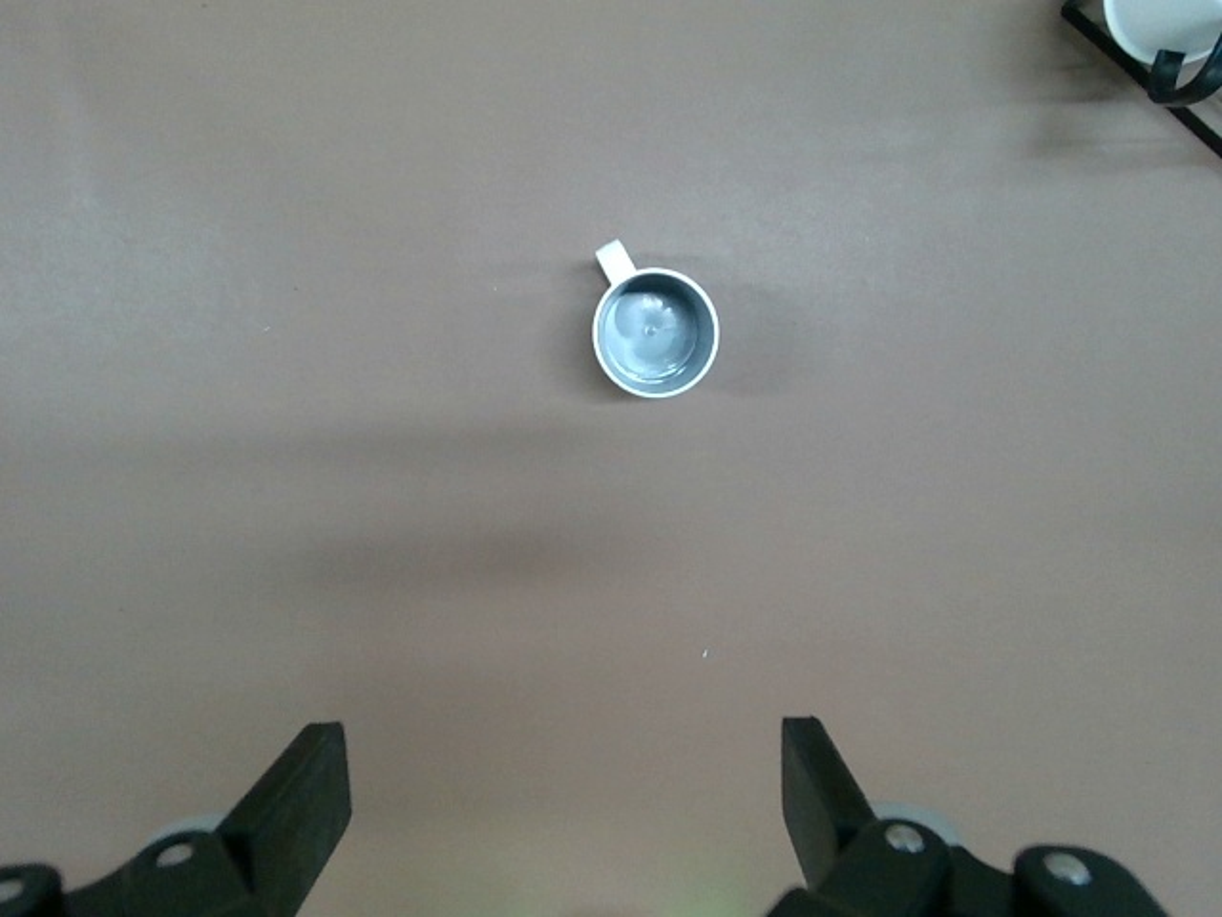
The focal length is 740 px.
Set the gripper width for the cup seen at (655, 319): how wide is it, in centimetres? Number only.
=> 9.0
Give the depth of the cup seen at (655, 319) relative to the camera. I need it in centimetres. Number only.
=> 55.5
